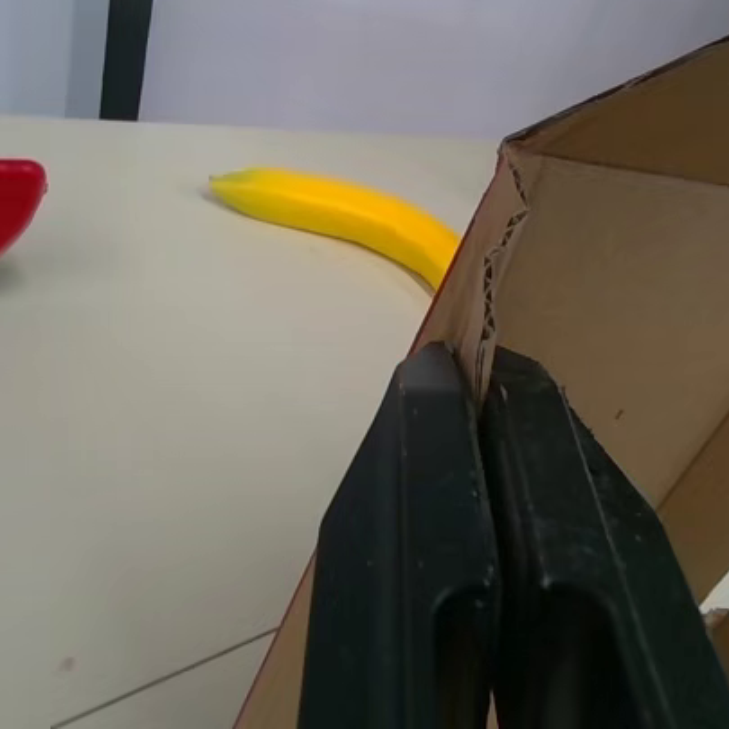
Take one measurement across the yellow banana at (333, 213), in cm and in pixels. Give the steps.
True span ~ 3.9 cm
Edges: (325, 235), (346, 181)
Apparent span = sqrt((346 - 325)**2 + (235 - 181)**2) = 58 px
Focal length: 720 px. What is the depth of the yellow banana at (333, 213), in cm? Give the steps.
Distance = focal length * true span / apparent span = 720 * 3.9 / 58 = 48.4 cm
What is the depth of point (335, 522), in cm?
6.4
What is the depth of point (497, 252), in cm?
8.3
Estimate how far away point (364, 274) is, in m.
0.447
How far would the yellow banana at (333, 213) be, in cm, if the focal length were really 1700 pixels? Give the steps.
Distance = focal length * true span / apparent span = 1700 * 3.9 / 58 = 114.3 cm
